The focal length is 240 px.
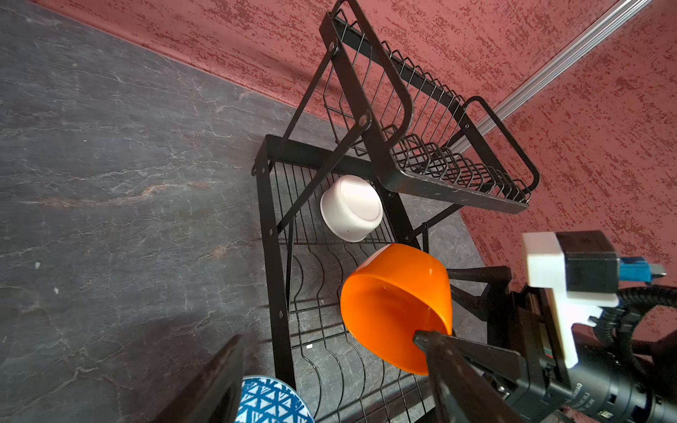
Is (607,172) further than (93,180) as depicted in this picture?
Yes

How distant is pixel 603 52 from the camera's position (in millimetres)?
586

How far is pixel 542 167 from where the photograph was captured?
663mm

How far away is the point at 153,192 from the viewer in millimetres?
306

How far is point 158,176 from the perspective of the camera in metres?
0.32

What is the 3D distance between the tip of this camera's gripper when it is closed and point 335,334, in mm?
256

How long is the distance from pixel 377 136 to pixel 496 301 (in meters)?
0.22

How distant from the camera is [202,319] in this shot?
26.9cm

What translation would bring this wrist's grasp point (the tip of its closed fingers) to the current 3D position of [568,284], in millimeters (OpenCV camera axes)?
(157, -3, 64)

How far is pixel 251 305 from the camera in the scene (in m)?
0.30

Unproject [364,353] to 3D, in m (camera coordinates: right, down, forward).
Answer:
(0.041, 0.195, 0.345)

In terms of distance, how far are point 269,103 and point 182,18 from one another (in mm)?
188

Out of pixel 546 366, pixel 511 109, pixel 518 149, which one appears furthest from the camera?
pixel 511 109

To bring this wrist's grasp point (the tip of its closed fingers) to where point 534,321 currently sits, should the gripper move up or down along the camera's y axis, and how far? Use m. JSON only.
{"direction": "down", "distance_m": 0.038}

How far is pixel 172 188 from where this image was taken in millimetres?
321

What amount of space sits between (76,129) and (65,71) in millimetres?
96

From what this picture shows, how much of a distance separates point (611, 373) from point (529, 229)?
0.60 m

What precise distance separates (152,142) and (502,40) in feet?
2.46

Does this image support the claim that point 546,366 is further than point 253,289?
No

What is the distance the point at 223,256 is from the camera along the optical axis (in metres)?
0.32

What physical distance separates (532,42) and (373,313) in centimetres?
73.2

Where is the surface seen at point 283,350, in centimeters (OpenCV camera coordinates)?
(-5.4, 13.7, 24.6)

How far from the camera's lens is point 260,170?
1.190 feet

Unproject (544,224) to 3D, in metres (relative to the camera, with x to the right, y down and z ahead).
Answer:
(0.568, 0.038, 0.647)

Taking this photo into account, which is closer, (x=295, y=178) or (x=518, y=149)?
(x=518, y=149)

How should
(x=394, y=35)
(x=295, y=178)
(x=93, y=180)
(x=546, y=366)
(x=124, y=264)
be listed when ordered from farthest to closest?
1. (x=394, y=35)
2. (x=295, y=178)
3. (x=93, y=180)
4. (x=124, y=264)
5. (x=546, y=366)

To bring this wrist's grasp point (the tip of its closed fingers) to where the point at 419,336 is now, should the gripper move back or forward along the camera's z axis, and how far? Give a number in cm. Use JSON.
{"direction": "forward", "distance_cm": 11.6}
